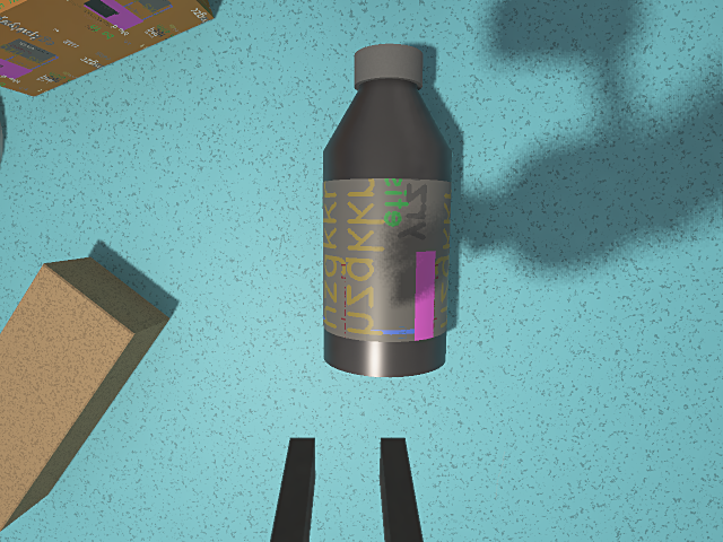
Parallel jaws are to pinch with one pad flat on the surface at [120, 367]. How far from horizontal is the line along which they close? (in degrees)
0°
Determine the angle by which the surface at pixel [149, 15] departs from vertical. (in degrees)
0°
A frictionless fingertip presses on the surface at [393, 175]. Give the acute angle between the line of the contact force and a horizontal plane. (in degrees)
81°
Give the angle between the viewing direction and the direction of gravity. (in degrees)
10°
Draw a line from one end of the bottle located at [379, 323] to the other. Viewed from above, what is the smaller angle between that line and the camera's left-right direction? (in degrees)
90°
